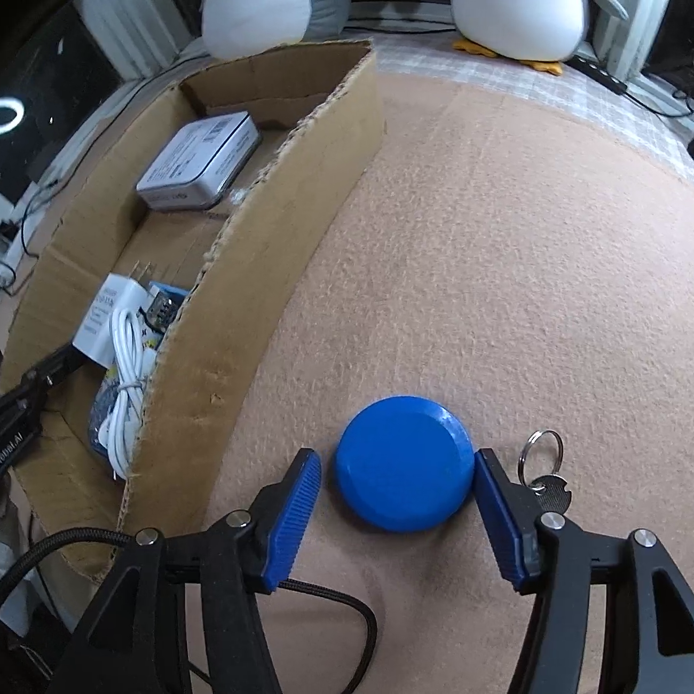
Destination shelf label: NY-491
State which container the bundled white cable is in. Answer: The bundled white cable is in the open cardboard box.
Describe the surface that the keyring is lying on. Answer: A tan, fabric-like surface
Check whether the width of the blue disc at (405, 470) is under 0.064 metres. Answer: Yep
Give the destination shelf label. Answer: NY-491
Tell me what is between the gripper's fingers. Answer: A round blue object is between the fingers, touching or nearly touching the right one.
